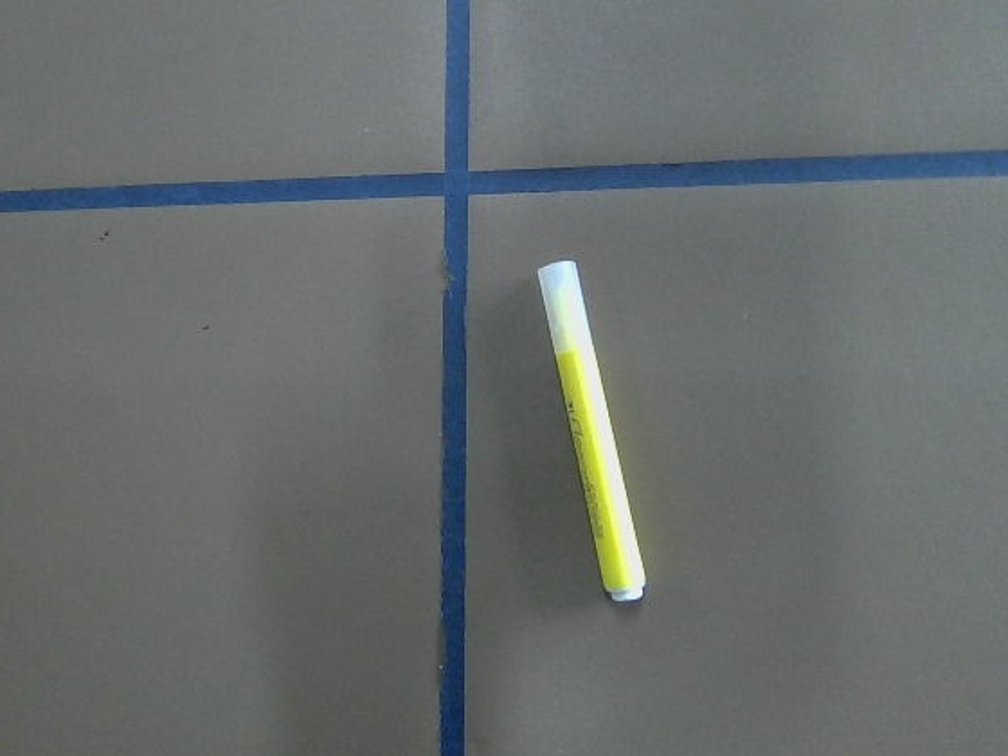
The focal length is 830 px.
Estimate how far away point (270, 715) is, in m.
0.341
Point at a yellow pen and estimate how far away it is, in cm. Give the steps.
Pixel: (612, 530)
Opposite edges: (553, 263), (628, 600)
Apparent span = sqrt((628 - 553)^2 + (600 - 263)^2) = 345 px
Physical span: about 13.3 cm
Depth = focal length * physical span / apparent span = 830 * 13.3 / 345 = 32.0 cm
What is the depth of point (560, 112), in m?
0.350
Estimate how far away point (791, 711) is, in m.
0.313
